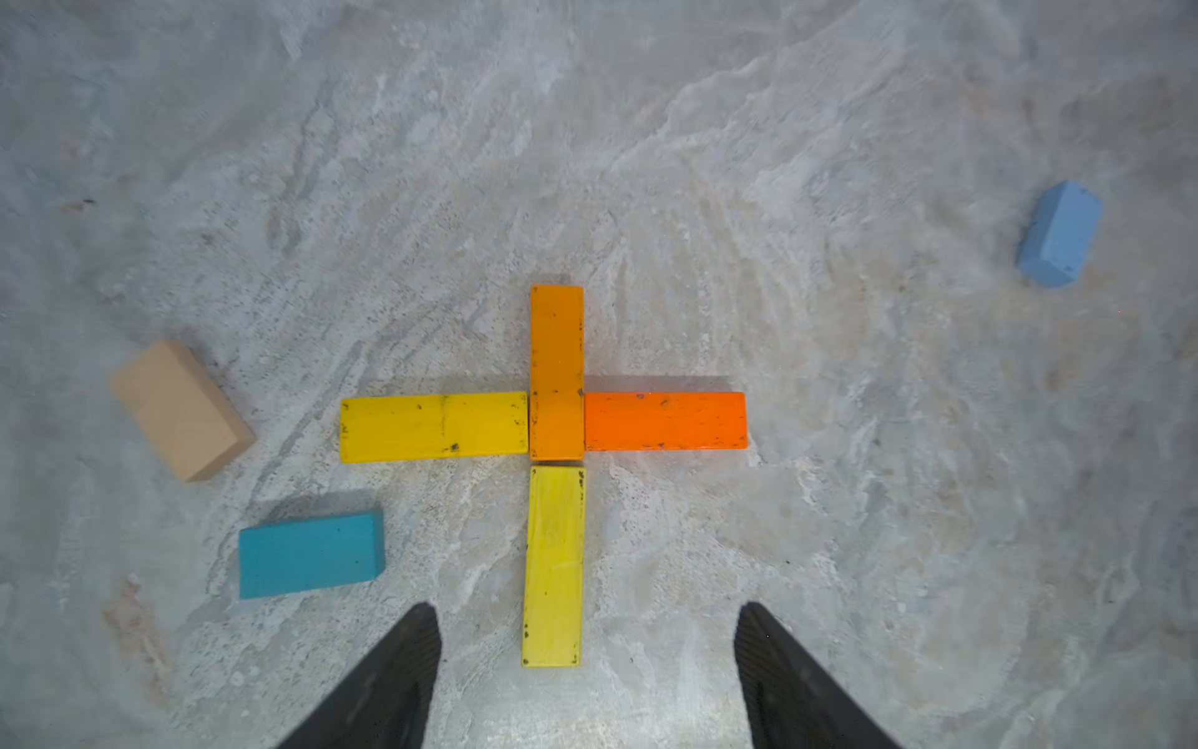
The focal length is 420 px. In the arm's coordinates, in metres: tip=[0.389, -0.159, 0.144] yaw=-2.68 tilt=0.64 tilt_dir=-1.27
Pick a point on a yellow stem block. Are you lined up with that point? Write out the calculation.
Yellow stem block: pixel (552, 563)
Spot straight below the gripper: (564, 527)
Error right in the picture ≈ -0.006 m
Error up in the picture ≈ -0.016 m
Picture right, in the arm's axes = (cos(yaw), sin(yaw)) = (cos(-2.68), sin(-2.68)) = (-0.895, -0.445)
Picture up, in the arm's axes = (-sin(yaw), cos(yaw)) = (0.445, -0.895)
Move = error right × picture right + error up × picture up = -0.006 × (-0.895, -0.445) + (-0.016) × (0.445, -0.895) = (-0.002, 0.017) m
Goal = tip + move = (0.389, -0.159) + (-0.002, 0.017) = (0.387, -0.142) m
Length of the move = √((-0.002)² + 0.017²) = 0.017 m
Lined up (within 0.02 m)? 0.017 < 0.02, so yes
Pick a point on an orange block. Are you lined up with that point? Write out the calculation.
Orange block: pixel (666, 421)
Spot straight below the gripper: (564, 527)
Error right in the picture ≈ 0.054 m
Error up in the picture ≈ 0.049 m
Picture right, in the arm's axes = (cos(yaw), sin(yaw)) = (cos(-2.68), sin(-2.68)) = (-0.895, -0.445)
Picture up, in the arm's axes = (-sin(yaw), cos(yaw)) = (0.445, -0.895)
Move = error right × picture right + error up × picture up = 0.054 × (-0.895, -0.445) + 0.049 × (0.445, -0.895) = (-0.027, -0.068) m
Goal = tip + move = (0.389, -0.159) + (-0.027, -0.068) = (0.362, -0.227) m
Length of the move = √((-0.027)² + (-0.068)²) = 0.073 m
Lined up (within 0.02 m)? 0.073 ≥ 0.02, so no
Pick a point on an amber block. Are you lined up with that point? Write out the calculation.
Amber block: pixel (556, 372)
Spot straight below the gripper: (564, 527)
Error right in the picture ≈ -0.004 m
Error up in the picture ≈ 0.072 m
Picture right, in the arm's axes = (cos(yaw), sin(yaw)) = (cos(-2.68), sin(-2.68)) = (-0.895, -0.445)
Picture up, in the arm's axes = (-sin(yaw), cos(yaw)) = (0.445, -0.895)
Move = error right × picture right + error up × picture up = -0.004 × (-0.895, -0.445) + 0.072 × (0.445, -0.895) = (0.036, -0.063) m
Goal = tip + move = (0.389, -0.159) + (0.036, -0.063) = (0.425, -0.222) m
Length of the move = √(0.036² + (-0.063)²) = 0.073 m
Lined up (within 0.02 m)? 0.073 ≥ 0.02, so no
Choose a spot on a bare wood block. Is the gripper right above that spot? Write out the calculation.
Bare wood block: pixel (181, 409)
Spot straight below the gripper: (564, 527)
Error right in the picture ≈ -0.178 m
Error up in the picture ≈ 0.055 m
Picture right, in the arm's axes = (cos(yaw), sin(yaw)) = (cos(-2.68), sin(-2.68)) = (-0.895, -0.445)
Picture up, in the arm's axes = (-sin(yaw), cos(yaw)) = (0.445, -0.895)
Move = error right × picture right + error up × picture up = -0.178 × (-0.895, -0.445) + 0.055 × (0.445, -0.895) = (0.184, 0.030) m
Goal = tip + move = (0.389, -0.159) + (0.184, 0.030) = (0.573, -0.129) m
Length of the move = √(0.184² + 0.030²) = 0.186 m
Lined up (within 0.02 m)? 0.186 ≥ 0.02, so no
